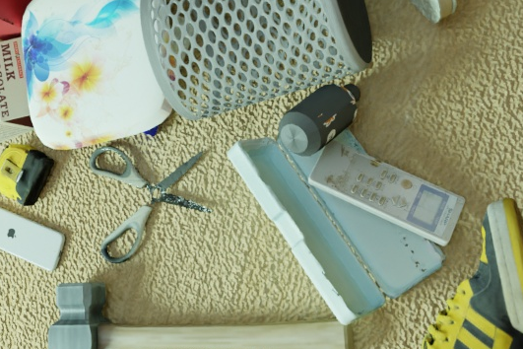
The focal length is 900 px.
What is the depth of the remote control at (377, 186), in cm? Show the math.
Edges: (316, 160), (456, 223)
True size across the view ~ 14.2 cm
Size in the image = sqrt((456 - 316)**2 + (223 - 160)**2) = 154 px
Distance from the camera = focal length * true size / size in the image = 900 * 14.2 / 154 = 83.0 cm
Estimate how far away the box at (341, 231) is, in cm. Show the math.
Edges: (260, 137), (377, 308)
True size across the view ~ 19.6 cm
Size in the image = sqrt((377 - 260)**2 + (308 - 137)**2) = 207 px
Distance from the camera = focal length * true size / size in the image = 900 * 19.6 / 207 = 85.2 cm
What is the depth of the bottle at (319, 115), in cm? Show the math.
Edges: (283, 147), (357, 86)
True size across the view ~ 9.1 cm
Size in the image = sqrt((357 - 283)**2 + (147 - 86)**2) = 96 px
Distance from the camera = focal length * true size / size in the image = 900 * 9.1 / 96 = 85.3 cm
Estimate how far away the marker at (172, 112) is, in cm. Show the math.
Edges: (148, 37), (142, 135)
True size across the view ~ 10.8 cm
Size in the image = sqrt((148 - 142)**2 + (135 - 37)**2) = 98 px
Distance from the camera = focal length * true size / size in the image = 900 * 10.8 / 98 = 99.2 cm
